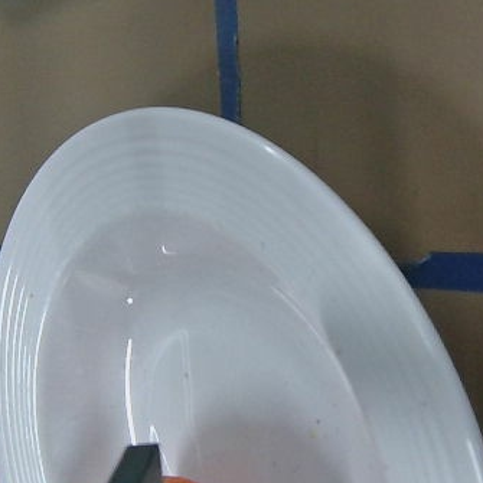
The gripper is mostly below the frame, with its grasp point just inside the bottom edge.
Query: State the lateral offset of the plate located at (193,302) with respect to the gripper tips. In centimeters, please.
Result: 5 centimeters left
Query: How much farther forward along the approach axis is the plate located at (193,302) than the fingertips (centimeters)?
Result: around 6 centimeters
Query: Given the wrist camera frame, should the end effector be moved up or down to point directly at the plate located at (193,302)?
Result: up
